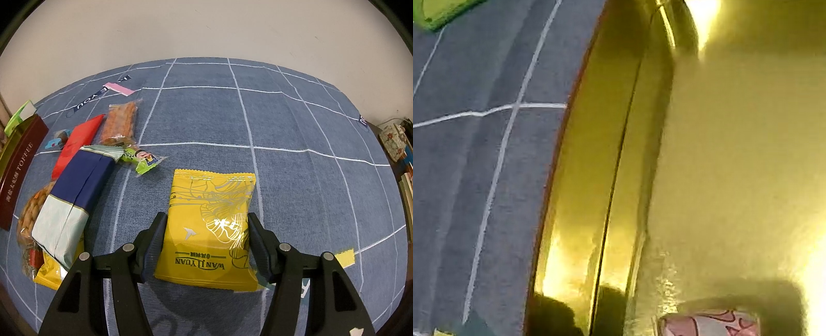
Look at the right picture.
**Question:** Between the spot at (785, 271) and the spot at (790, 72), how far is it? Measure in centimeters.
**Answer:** Somewhere around 9.0 cm.

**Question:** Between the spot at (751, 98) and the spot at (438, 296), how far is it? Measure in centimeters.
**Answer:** Somewhere around 18.1 cm.

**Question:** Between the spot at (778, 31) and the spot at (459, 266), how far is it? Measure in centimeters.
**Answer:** Somewhere around 19.5 cm.

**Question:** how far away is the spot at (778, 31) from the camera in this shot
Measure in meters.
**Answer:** Looks like 0.174 m.

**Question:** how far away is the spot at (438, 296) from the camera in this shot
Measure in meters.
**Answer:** Estimated at 0.184 m.

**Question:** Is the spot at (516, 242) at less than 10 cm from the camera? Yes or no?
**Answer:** No.

